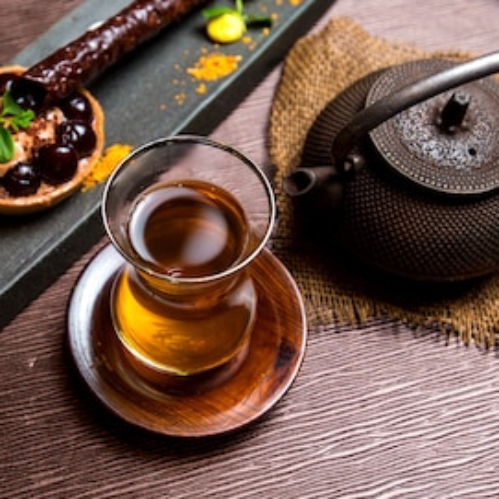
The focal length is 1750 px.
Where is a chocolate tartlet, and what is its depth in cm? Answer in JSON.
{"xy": [28, 137], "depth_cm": 79.0}
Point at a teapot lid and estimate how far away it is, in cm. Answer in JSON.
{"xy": [452, 133], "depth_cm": 73.7}
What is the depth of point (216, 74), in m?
0.831
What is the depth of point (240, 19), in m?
0.849
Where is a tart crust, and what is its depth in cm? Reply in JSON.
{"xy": [2, 197], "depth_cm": 77.1}
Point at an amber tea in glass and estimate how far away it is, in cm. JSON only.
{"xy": [186, 253], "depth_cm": 73.6}
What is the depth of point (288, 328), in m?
0.753
